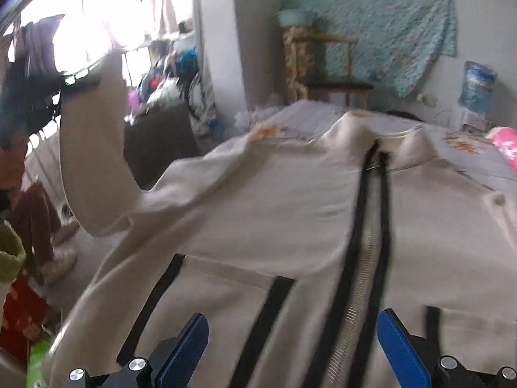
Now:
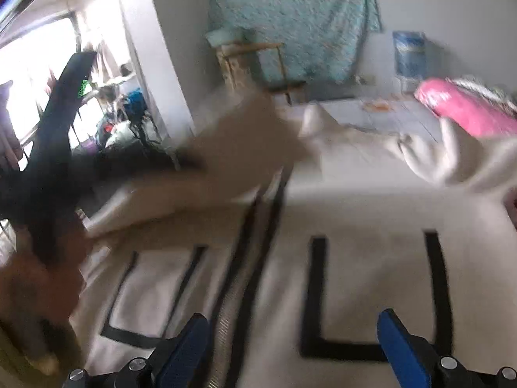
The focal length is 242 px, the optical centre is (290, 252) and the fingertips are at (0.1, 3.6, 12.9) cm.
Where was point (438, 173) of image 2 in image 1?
out of view
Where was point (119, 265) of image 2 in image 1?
[154, 265]
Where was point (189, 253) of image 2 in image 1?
[268, 284]
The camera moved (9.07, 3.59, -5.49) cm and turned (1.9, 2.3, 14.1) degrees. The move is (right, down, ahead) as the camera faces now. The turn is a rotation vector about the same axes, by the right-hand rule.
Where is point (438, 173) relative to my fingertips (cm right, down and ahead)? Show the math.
In image 1: out of view, so can't triangulate
Depth ≈ 24.3 cm
Right of the camera ≈ 18.0 cm
Down from the camera ≈ -9.6 cm
From the fingertips = (right, down, depth) − fingertips = (18.0, -9.6, 24.3) − (0.1, 3.6, 12.9) = (17.9, -13.2, 11.4) cm
Would closing now pinch that exact spot? no
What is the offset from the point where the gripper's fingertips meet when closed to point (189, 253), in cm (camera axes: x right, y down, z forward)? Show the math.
In image 1: (268, 284)
Lens distortion: too large to triangulate
Depth ≈ 24.8 cm
Right of the camera ≈ -11.0 cm
Down from the camera ≈ 0.2 cm
From the fingertips = (right, down, depth) − fingertips = (-11.0, 0.2, 24.8) − (0.1, 3.6, 12.9) = (-11.1, -3.4, 11.9) cm
Would closing now pinch that exact spot? no
